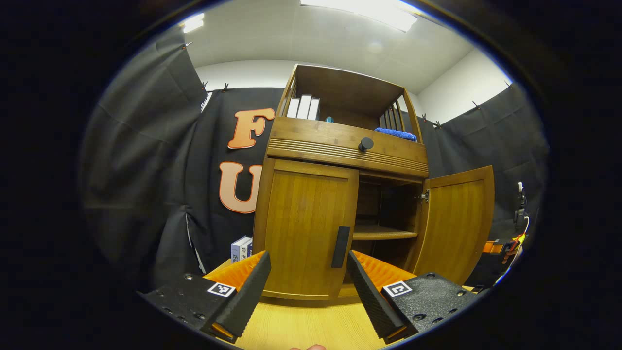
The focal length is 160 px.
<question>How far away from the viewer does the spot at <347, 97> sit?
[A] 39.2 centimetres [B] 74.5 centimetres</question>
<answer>[B] 74.5 centimetres</answer>
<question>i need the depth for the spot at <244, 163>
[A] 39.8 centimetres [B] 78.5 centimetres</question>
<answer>[B] 78.5 centimetres</answer>
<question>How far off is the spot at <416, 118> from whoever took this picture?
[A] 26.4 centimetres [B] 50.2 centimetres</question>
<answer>[B] 50.2 centimetres</answer>
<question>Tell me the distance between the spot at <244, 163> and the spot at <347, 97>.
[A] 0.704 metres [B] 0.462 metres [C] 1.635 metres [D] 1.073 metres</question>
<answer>[A] 0.704 metres</answer>
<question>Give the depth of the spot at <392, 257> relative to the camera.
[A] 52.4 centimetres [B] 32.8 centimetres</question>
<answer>[A] 52.4 centimetres</answer>
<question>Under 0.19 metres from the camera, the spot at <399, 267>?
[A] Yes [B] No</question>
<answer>[B] No</answer>
